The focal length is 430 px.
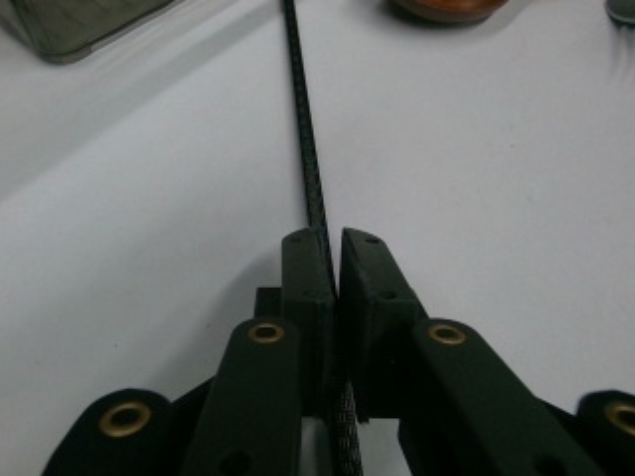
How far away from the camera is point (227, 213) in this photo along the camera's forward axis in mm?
123

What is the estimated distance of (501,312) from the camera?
12.1cm

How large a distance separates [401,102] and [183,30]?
8.5 centimetres

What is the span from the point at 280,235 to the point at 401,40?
0.330 feet

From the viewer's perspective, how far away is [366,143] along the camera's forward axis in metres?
0.143

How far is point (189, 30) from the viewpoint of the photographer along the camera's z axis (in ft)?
0.516

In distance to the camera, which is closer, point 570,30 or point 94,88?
point 94,88

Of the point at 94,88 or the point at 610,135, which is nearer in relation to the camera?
the point at 94,88

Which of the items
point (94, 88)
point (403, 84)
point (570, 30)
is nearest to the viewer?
point (94, 88)

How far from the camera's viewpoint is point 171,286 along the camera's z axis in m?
0.110

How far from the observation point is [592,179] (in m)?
0.149

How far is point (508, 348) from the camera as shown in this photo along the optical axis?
11.6cm

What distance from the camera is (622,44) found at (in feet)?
0.618

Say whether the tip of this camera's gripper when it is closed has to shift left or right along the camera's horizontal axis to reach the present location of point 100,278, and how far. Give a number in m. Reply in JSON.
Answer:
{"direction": "left", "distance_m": 0.059}

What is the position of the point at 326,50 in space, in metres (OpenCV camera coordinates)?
(0.003, -0.070, 0.162)

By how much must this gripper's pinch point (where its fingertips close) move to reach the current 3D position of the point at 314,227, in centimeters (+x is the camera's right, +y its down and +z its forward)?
(-0.4, -1.0, -0.3)

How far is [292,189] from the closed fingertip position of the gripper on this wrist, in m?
0.029

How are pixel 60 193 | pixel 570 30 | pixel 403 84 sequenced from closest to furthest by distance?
pixel 60 193 < pixel 403 84 < pixel 570 30

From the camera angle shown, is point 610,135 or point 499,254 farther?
point 610,135

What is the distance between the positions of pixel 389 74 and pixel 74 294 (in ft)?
0.420

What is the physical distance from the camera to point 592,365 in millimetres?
117

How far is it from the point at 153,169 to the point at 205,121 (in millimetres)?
24

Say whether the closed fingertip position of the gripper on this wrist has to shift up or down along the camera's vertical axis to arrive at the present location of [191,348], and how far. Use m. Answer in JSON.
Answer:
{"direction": "down", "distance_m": 0.019}

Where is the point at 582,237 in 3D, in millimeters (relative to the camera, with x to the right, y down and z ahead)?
(81, 0, 137)

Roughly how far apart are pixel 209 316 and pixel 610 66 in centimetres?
18.6

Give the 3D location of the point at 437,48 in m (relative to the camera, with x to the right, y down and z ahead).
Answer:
(0.047, -0.074, 0.171)
